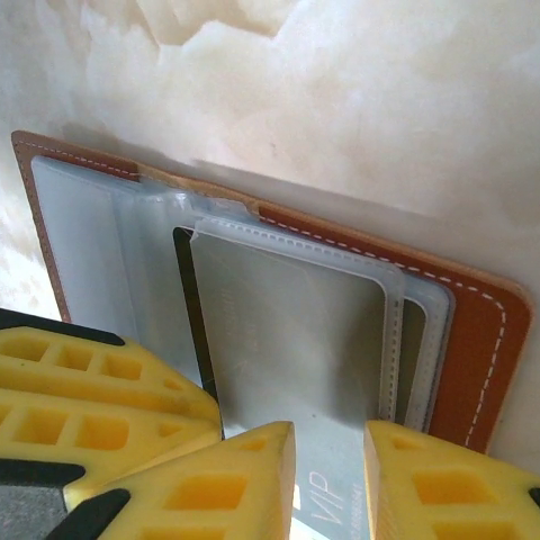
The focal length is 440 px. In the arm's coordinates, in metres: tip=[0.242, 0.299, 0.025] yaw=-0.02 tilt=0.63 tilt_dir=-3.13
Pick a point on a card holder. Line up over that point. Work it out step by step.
Card holder: pixel (487, 338)
Where the gripper would land: (349, 421)
Gap right in the picture ≈ 0.024 m
Gap up in the picture ≈ 0.029 m
Picture right, in the arm's axes = (cos(yaw), sin(yaw)) = (cos(-0.02), sin(-0.02)) = (1.000, -0.020)
Picture up, in the arm's axes = (-sin(yaw), cos(yaw)) = (0.020, 1.000)
Move = gap right × picture right + gap up × picture up = 0.024 × (1.000, -0.020) + 0.029 × (0.020, 1.000) = (0.025, 0.029) m
Target = tip + move = (0.242, 0.299) + (0.025, 0.029) = (0.267, 0.328) m
Length of the move = √(0.025² + 0.029²) = 0.038 m
Lined up already (within 0.02 m)? 0.038 ≥ 0.02, so no
